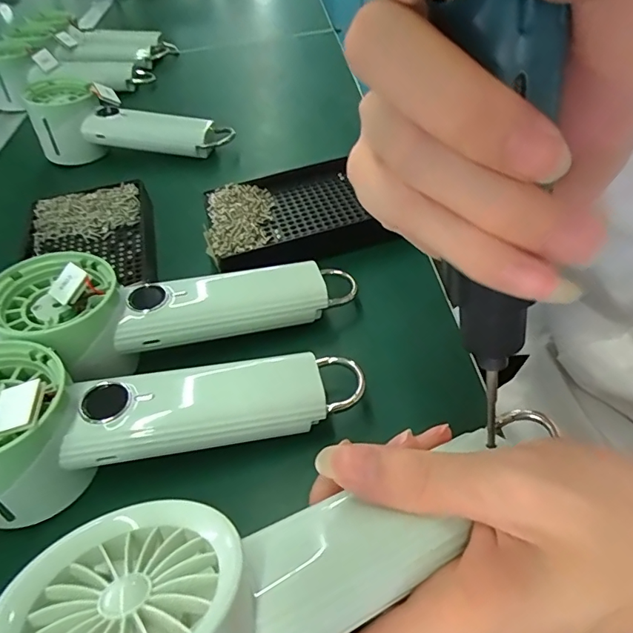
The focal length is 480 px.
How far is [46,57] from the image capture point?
54.6cm

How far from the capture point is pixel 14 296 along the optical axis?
25.5cm

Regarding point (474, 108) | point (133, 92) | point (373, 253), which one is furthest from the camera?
point (133, 92)

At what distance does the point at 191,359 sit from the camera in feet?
0.912

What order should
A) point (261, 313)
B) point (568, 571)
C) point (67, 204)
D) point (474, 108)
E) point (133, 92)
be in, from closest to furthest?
point (474, 108) → point (568, 571) → point (261, 313) → point (67, 204) → point (133, 92)

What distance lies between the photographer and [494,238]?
121mm

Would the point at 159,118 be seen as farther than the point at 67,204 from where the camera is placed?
Yes

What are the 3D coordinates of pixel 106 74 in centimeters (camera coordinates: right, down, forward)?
(-26.1, -30.0, 59.0)

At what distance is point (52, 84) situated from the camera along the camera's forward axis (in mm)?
456

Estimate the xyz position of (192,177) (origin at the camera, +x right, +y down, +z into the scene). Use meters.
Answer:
(-0.116, -0.130, 0.444)

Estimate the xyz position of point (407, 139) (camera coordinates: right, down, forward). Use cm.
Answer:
(2.3, -4.4, 11.8)

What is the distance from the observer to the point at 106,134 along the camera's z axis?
452mm

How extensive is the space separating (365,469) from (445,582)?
41 mm

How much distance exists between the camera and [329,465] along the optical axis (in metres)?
0.167

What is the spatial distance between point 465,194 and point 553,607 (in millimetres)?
117

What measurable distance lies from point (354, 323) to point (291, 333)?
0.041 meters

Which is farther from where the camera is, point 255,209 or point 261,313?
point 255,209

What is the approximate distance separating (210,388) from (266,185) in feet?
0.664

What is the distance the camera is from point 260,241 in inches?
13.11

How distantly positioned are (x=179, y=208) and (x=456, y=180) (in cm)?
34.5

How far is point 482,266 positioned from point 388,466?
77 mm

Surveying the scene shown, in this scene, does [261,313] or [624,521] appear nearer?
[624,521]

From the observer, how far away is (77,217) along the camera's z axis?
370 millimetres
